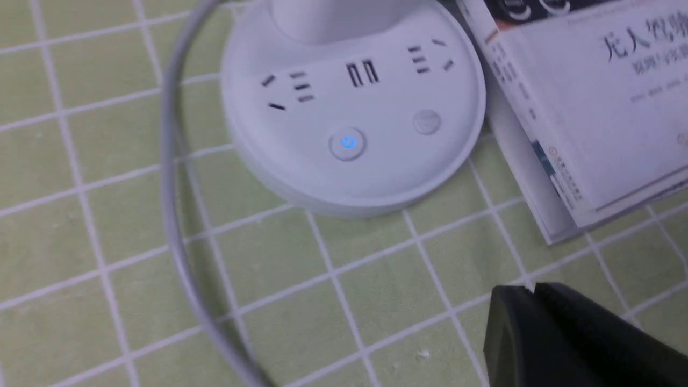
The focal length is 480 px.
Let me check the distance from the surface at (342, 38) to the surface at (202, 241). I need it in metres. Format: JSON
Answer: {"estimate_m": 0.12}
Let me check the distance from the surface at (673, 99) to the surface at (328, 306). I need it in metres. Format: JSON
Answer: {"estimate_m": 0.22}
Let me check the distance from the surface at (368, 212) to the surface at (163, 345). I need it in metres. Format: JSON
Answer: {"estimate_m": 0.11}
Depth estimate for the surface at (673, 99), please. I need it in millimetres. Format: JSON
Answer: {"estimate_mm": 271}
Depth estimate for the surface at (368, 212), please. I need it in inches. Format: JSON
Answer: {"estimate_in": 9}
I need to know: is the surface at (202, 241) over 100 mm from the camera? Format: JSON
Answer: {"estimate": true}
